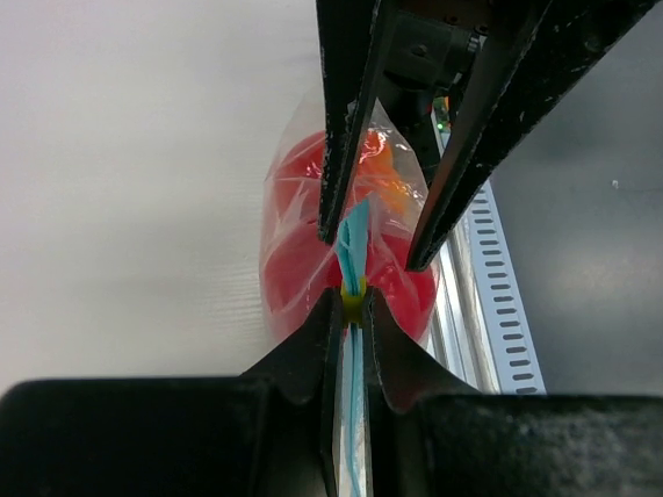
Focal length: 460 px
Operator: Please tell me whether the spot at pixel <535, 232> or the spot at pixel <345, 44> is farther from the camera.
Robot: spot at pixel <535, 232>
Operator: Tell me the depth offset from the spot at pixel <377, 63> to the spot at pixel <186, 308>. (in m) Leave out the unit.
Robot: 0.253
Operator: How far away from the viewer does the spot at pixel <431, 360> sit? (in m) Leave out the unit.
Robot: 0.087
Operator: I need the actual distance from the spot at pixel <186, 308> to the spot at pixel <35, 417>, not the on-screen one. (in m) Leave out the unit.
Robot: 0.334
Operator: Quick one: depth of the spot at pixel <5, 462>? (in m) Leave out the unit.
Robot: 0.032
